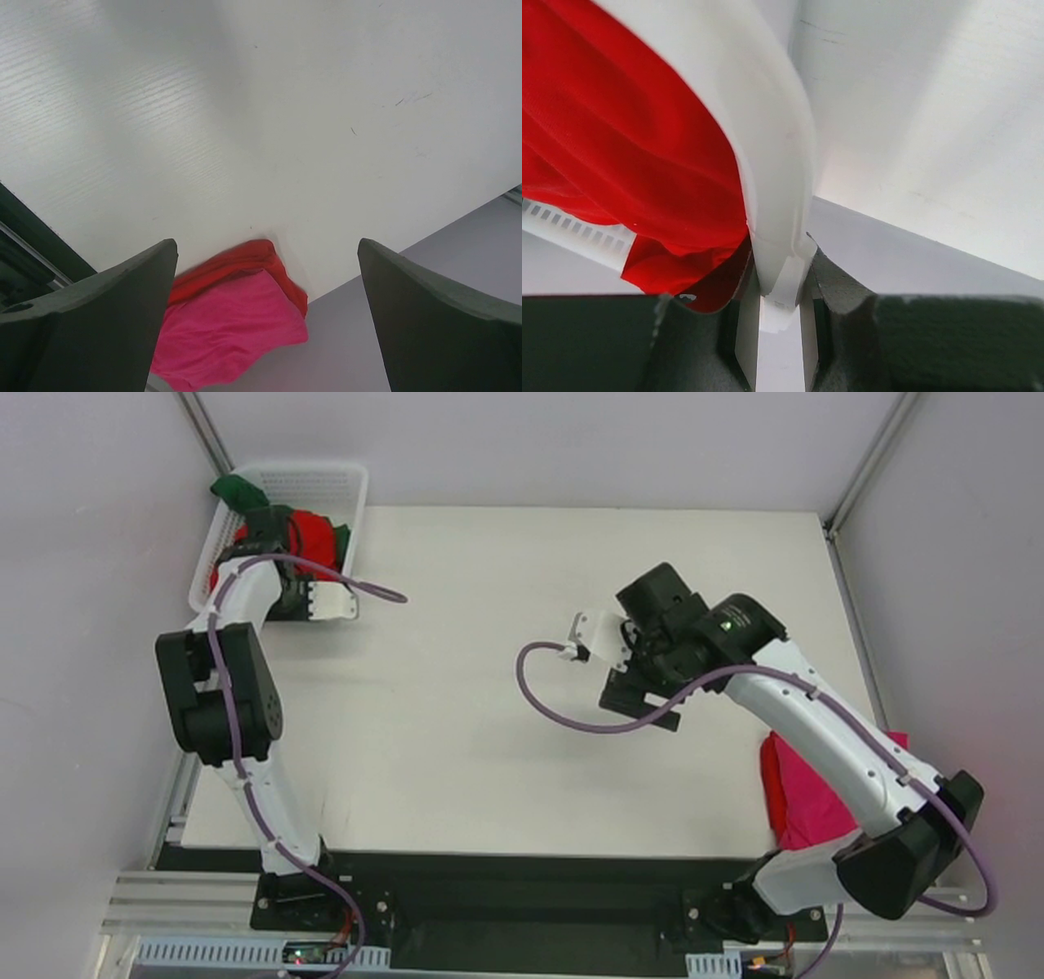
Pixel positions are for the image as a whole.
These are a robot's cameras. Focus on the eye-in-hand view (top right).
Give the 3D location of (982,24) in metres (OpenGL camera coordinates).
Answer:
(0.074, 0.066, -0.118)

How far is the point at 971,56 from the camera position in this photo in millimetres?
129

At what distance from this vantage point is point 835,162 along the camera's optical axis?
22.0 centimetres

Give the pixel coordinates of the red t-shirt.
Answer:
(619, 139)

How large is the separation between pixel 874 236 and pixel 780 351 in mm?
130

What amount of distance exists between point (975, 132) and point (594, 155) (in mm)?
199

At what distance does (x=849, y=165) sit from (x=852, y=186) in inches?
0.93

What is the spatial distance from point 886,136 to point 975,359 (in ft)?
0.54

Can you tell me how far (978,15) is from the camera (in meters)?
0.12

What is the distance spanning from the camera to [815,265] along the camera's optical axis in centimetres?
10.0

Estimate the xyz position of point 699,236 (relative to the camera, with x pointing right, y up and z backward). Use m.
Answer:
(-0.054, -0.022, -0.203)

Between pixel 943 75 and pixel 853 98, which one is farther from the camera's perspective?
pixel 853 98

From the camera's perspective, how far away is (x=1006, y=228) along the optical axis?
207 mm

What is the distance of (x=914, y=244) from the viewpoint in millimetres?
275

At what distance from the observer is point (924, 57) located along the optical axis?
0.448ft

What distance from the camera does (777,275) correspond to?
4.78 inches

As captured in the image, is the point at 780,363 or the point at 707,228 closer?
the point at 707,228
